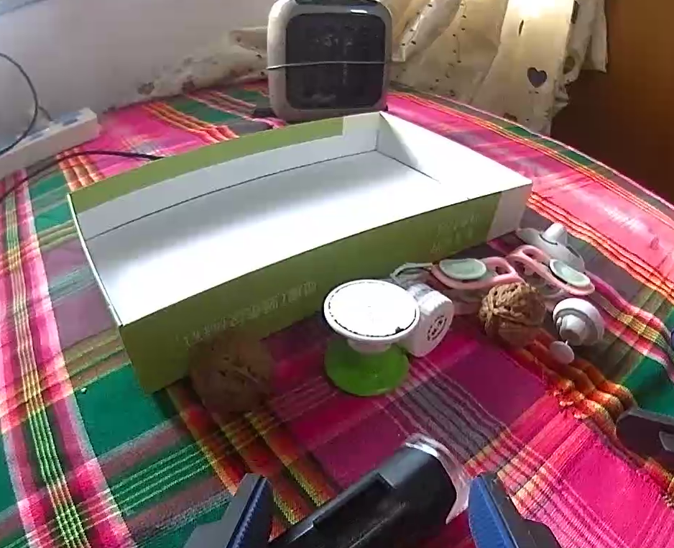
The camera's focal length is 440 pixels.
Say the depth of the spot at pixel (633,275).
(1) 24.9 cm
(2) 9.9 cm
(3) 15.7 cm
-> 1
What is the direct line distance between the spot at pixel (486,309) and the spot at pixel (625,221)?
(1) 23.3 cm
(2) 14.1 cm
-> 1
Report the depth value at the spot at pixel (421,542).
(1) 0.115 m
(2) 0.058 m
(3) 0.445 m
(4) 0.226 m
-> 1
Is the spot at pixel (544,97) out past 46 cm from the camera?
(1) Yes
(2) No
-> 1
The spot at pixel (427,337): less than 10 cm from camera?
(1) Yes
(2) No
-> 2
